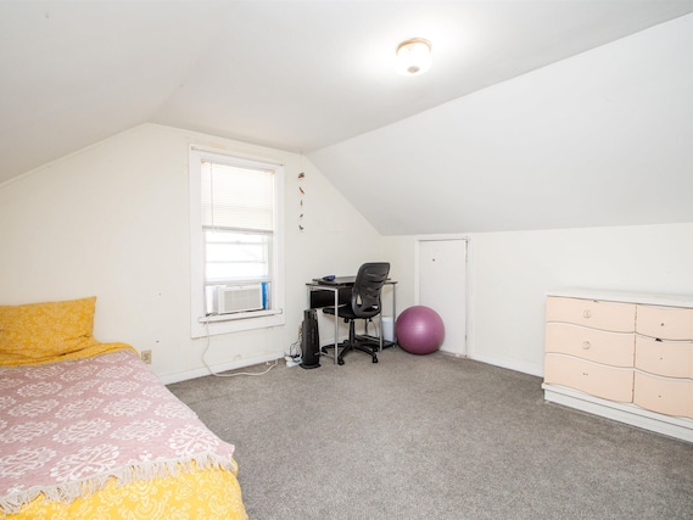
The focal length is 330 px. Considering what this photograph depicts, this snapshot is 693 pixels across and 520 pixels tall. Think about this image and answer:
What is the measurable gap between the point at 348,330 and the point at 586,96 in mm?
3309

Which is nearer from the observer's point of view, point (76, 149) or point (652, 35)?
point (652, 35)

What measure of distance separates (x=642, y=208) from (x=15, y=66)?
360 centimetres

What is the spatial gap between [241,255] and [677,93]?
3499 millimetres

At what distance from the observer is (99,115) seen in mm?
2106

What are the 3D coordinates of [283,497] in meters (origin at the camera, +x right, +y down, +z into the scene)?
(-0.31, 1.18, 1.67)

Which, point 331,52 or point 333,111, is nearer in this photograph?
point 331,52

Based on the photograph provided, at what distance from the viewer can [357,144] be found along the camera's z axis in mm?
3396

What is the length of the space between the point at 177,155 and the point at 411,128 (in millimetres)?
2132

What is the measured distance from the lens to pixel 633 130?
2032 millimetres

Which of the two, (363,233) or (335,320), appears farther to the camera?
(363,233)

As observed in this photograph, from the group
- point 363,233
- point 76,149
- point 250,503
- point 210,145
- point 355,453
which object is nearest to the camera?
point 250,503

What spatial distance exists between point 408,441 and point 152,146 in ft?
10.2

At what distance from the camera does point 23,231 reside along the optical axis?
8.13ft

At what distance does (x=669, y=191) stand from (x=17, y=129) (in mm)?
3899

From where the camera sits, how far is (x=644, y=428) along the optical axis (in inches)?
87.0

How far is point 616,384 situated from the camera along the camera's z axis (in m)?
2.30

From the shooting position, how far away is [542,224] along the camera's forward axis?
307cm

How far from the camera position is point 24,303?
2.47 metres

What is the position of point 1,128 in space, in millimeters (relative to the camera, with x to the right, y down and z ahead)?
(-1578, -604, 1574)

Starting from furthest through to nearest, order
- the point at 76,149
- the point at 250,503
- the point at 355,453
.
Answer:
the point at 76,149 > the point at 355,453 > the point at 250,503

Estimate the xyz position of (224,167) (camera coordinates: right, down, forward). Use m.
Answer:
(-1.22, -0.93, 3.39)

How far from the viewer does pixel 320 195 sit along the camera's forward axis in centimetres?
409
